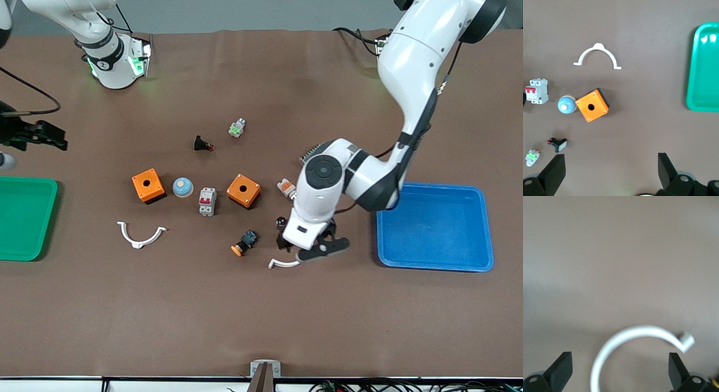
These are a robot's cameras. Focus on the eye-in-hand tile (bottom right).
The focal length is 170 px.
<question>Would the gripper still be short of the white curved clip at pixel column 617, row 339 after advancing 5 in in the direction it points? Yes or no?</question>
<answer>no</answer>
